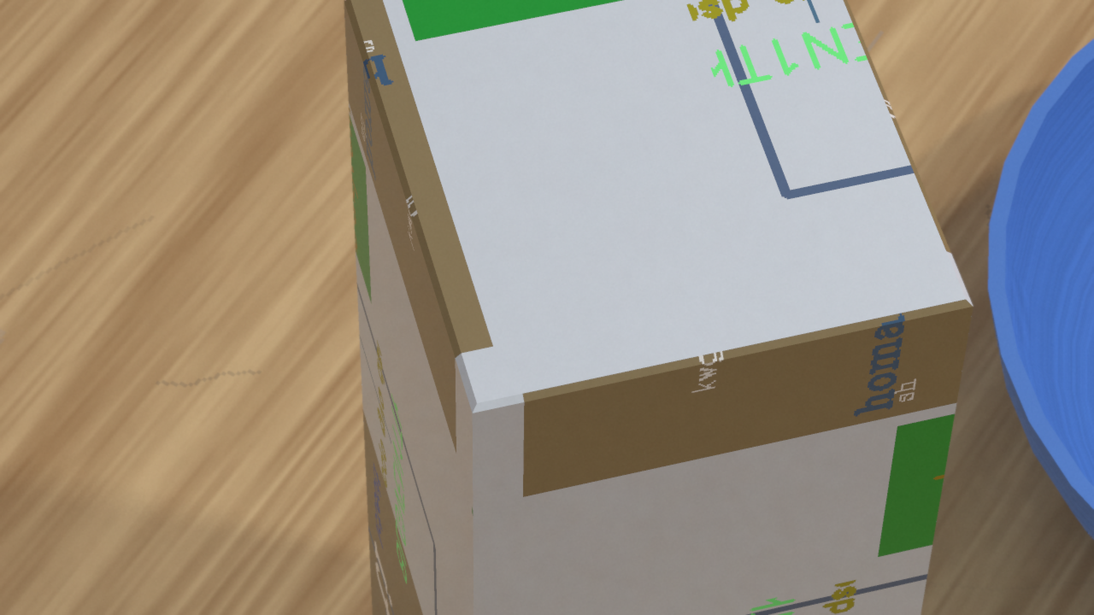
> Depth comparison between the spot at (94,37) and the spot at (509,613): which is farther?
the spot at (94,37)
> Depth comparison between the spot at (947,599) and the spot at (409,318): which is farther?
the spot at (947,599)
> Estimate the camera's range to the spot at (591,58). (Unit: centimeters)
around 52.0 centimeters
> Let me know whether the spot at (567,429) is farther from the camera than 39 centimeters. (Y/N)
Y
> Distance from the spot at (567,429) to the spot at (409,318) (centimeters)?
around 4.1 centimeters
